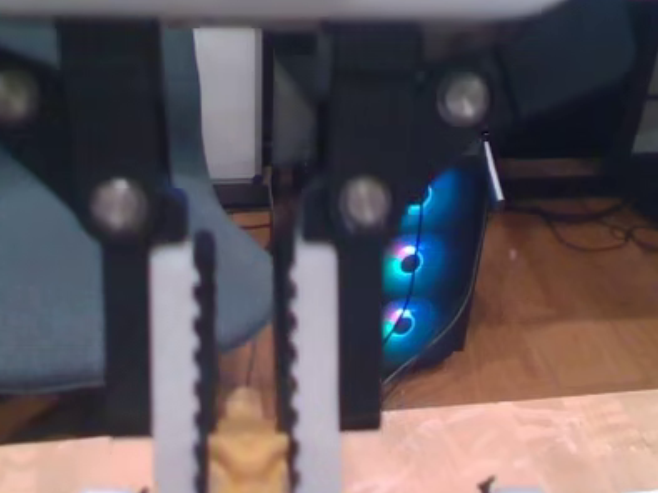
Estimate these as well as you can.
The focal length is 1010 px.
Which of these two is further from the camera: pixel (458, 100), pixel (655, 240)?
(A) pixel (458, 100)
(B) pixel (655, 240)
(B)
What's the z-distance of pixel (570, 473) from the camera?
(A) 13 inches
(B) 61 inches
(C) 129 inches
(D) 29 inches
(D)
pixel (535, 132) further than 50 inches from cam
(A) Yes
(B) No
(A)
Depth of pixel (202, 328) from the viewer?
(A) 11 inches
(B) 6 inches
(B)
is pixel (330, 50) further away than 3 inches from cam
(A) No
(B) Yes
(B)
Please determine how far apart pixel (202, 328) and pixel (458, 100) are. Roughly is fine.
2 inches
Could you check if pixel (568, 207) is closer to the camera than 200 inches?
(A) No
(B) Yes
(B)
